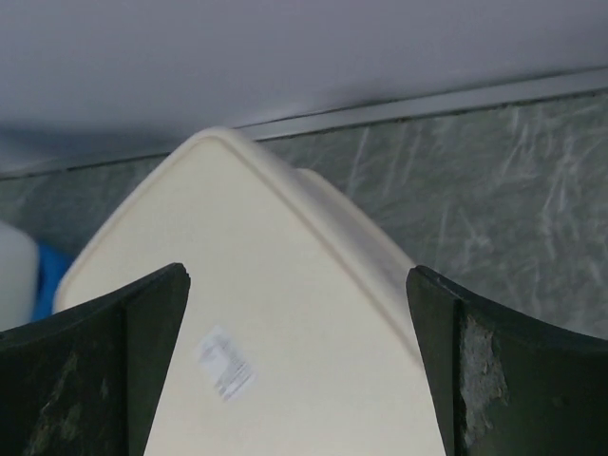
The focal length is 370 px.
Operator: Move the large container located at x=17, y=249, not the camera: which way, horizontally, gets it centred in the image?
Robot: right
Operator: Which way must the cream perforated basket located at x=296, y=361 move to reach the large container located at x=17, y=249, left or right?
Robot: left
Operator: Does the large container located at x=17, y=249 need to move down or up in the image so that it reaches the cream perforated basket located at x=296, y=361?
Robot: down
